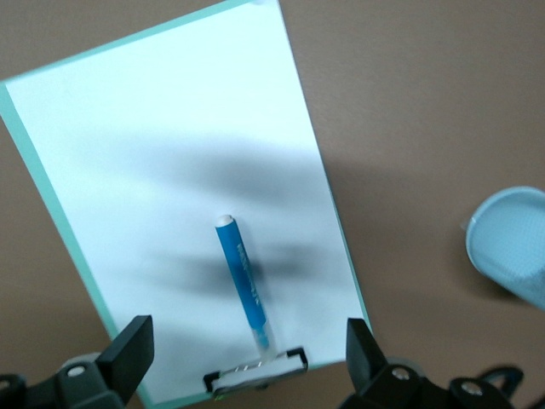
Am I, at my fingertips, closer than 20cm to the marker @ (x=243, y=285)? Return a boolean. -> True
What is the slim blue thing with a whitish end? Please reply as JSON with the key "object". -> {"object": "marker"}
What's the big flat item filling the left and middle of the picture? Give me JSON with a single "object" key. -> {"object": "clipboard holding white paper"}
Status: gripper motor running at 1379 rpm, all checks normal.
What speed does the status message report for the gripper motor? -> 1379 rpm
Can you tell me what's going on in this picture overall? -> A teal-edged clipboard with blank white paper lies on a plain brown surface, with a blue marker resting on it near the metal clip. A light blue rounded container is partly visible at the right edge. Two black gripper fingers reach in from the bottom, and soft shadows fall across the paper.
